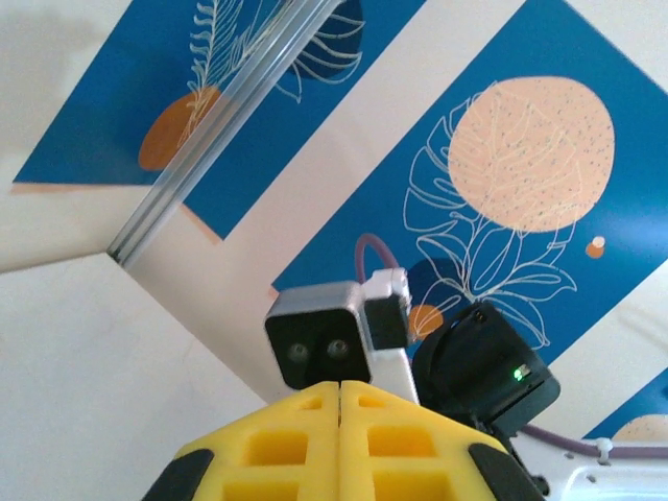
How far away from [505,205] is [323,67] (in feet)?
1.17

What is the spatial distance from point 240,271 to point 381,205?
265 mm

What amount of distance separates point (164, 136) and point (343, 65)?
0.961 ft

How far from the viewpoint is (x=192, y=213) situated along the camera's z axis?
0.71 metres

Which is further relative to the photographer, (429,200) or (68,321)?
(429,200)

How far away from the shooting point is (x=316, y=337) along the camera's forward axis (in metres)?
0.17

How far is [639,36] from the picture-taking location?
0.58 meters

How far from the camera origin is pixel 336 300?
0.556ft

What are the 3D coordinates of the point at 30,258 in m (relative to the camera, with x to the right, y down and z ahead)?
(-0.404, 0.011, 0.540)

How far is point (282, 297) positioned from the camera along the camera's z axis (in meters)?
0.18

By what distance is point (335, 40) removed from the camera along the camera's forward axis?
63.6 cm

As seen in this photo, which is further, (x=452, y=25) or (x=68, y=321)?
(x=452, y=25)

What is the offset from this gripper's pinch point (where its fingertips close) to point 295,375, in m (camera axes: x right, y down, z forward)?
(-0.019, 0.020, 0.087)

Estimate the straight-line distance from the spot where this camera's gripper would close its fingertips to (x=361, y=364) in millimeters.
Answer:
81

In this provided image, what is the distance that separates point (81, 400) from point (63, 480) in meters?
0.09

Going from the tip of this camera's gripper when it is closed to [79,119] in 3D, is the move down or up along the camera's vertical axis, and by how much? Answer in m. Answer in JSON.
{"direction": "up", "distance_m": 0.173}

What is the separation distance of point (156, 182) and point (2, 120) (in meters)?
0.31

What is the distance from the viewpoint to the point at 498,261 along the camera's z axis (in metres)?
0.65

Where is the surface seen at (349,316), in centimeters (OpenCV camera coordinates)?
(0.6, 2.7, 16.5)

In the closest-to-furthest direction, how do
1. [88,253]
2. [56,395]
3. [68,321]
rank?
1. [56,395]
2. [68,321]
3. [88,253]

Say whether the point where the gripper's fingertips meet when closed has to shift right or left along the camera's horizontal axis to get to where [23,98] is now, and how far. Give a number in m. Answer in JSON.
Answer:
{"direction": "left", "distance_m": 0.278}

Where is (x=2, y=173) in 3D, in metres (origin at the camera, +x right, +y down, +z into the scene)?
(-0.329, -0.075, 0.402)

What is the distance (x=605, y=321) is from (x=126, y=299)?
737 mm

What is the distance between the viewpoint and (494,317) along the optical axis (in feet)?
0.81

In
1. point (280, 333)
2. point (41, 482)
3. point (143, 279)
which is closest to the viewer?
point (280, 333)

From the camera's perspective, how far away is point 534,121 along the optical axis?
0.61 m
